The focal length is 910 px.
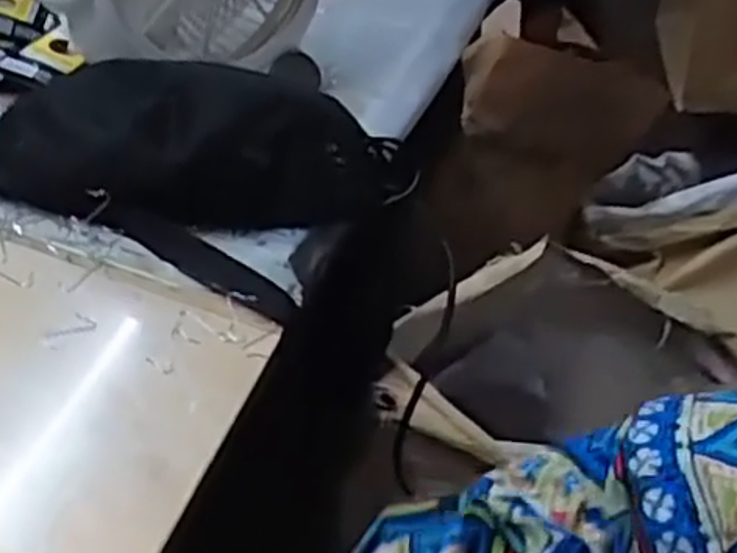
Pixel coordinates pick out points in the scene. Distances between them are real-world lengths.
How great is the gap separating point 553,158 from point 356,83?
301 millimetres

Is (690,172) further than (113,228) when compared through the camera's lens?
Yes

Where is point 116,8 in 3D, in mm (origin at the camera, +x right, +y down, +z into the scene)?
(-194, -207, 677)

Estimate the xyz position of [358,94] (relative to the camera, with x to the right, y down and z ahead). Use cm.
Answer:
(-1.3, -16.0, 82.1)

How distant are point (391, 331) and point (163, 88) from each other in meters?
0.250

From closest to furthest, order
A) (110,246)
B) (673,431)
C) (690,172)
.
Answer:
1. (673,431)
2. (110,246)
3. (690,172)

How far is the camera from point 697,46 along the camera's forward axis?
100.9cm

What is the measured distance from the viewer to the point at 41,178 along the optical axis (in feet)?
1.796

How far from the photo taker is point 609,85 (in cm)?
91.4

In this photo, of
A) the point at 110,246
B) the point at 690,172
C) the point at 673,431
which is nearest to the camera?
the point at 673,431

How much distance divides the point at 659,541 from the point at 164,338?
10.70 inches

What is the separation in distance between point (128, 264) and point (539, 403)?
1.655 feet

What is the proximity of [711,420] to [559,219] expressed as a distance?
0.784 metres

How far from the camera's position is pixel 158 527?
39.8cm

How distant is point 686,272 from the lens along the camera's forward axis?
3.369 feet

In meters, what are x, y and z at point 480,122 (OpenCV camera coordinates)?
(0.101, -0.150, 0.935)

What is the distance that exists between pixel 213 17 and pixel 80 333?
0.384 m

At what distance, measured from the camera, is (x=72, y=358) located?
0.474 meters

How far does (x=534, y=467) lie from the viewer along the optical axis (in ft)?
1.272

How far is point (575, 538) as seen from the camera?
0.347 m

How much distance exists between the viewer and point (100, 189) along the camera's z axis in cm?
54.9

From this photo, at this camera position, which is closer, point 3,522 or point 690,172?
point 3,522
